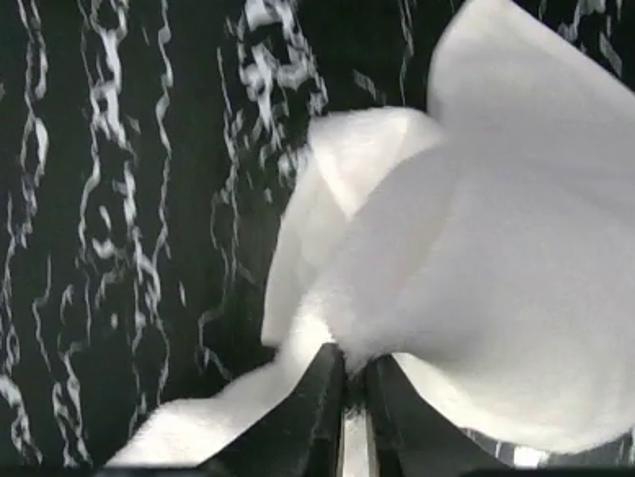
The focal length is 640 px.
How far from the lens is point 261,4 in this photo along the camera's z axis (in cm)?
34.1

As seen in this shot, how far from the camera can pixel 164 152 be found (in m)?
0.382

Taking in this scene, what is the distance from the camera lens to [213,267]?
0.384m

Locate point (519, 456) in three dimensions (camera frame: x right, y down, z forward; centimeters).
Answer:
(10.7, 11.5, 32.5)

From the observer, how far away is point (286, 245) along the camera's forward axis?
0.359 m

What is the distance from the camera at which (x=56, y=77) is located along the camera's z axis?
15.83 inches

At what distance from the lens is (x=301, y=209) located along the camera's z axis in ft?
1.153

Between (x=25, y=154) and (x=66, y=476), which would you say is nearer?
(x=66, y=476)

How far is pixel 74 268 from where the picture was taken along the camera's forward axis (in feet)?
1.401

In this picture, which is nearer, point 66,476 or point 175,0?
point 66,476

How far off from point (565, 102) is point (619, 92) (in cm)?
2.4

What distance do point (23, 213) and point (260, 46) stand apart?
0.670 feet

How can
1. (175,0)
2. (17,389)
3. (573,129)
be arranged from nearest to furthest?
(573,129) → (175,0) → (17,389)

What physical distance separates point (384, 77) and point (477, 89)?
50mm

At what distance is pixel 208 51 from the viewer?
0.358 m

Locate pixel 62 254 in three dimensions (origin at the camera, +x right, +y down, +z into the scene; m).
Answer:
(-0.165, 0.011, 0.428)

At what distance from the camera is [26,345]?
18.09 inches

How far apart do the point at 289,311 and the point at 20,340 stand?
0.218 meters

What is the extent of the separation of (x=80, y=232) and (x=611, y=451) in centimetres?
33.8

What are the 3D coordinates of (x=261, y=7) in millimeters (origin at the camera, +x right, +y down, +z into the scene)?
(-28, -119, 341)

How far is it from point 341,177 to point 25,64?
222mm

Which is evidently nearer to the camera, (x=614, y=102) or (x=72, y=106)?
(x=614, y=102)

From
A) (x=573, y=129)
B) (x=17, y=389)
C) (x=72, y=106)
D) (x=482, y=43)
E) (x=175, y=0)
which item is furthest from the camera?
(x=17, y=389)
